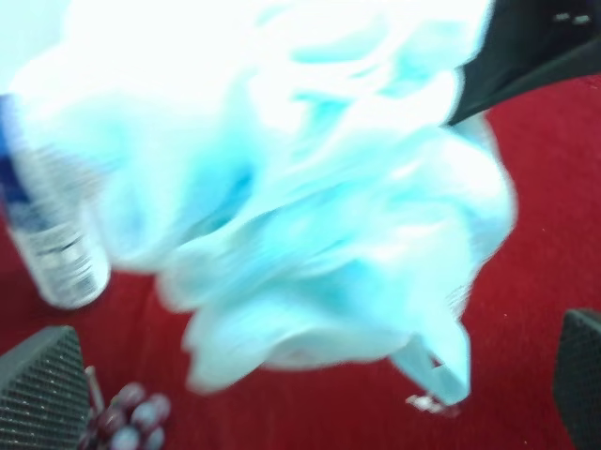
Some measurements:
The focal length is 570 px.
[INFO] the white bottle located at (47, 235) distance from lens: 38.9 cm.
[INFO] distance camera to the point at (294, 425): 41.0 cm.
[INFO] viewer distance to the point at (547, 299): 49.8 cm.
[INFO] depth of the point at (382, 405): 42.5 cm.
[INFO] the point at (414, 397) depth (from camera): 43.2 cm.
